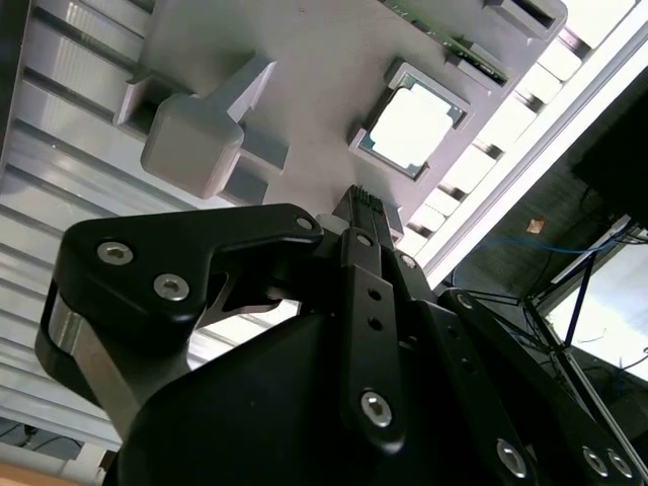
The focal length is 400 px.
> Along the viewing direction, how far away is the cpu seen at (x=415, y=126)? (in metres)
Looks like 0.257 metres.
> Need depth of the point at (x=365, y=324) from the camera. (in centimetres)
About 8.4 centimetres.
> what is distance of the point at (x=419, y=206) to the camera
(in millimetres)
Estimated at 307 millimetres.
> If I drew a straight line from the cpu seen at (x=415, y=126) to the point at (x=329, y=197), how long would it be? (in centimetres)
It's about 8.2 centimetres.
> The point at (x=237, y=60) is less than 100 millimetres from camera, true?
No.
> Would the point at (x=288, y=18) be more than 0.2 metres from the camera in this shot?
Yes.
